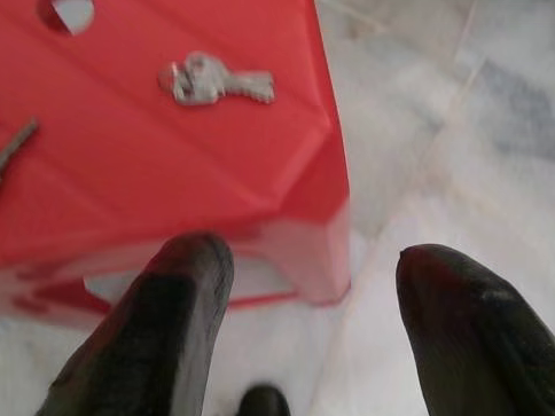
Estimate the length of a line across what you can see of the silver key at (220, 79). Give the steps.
Actual size ≈ 4.9 cm
Opposite edges: (173, 79), (272, 79)
Size in the image = 272 - 173 = 99 px
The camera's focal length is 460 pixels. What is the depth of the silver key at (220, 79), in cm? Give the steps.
Depth = focal length × actual size / size in the image = 460 × 4.9 / 99 = 22.8 cm
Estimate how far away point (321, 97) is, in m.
0.23
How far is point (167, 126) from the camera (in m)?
0.23
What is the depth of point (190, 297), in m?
0.07
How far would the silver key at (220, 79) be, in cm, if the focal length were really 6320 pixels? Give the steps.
Depth = focal length × actual size / size in the image = 6320 × 4.9 / 99 = 312.8 cm
